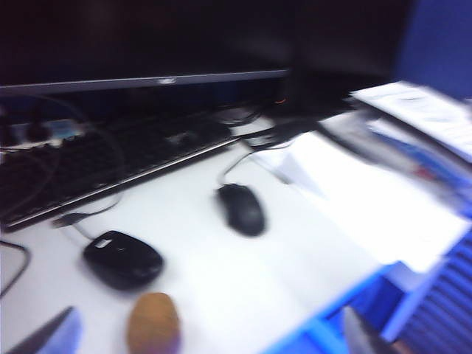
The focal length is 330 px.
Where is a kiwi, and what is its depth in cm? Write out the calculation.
Position in the image: (153, 332)
Opposite edges: (127, 323), (179, 323)
Apparent size = 179 - 127 = 52 px
True size ≈ 4.8 cm
Depth = focal length * true size / apparent size = 330 * 4.8 / 52 = 30.5 cm
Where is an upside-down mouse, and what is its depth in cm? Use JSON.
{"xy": [123, 259], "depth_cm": 38.3}
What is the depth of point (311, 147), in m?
0.761
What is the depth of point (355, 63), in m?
0.877
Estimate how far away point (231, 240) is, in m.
0.486
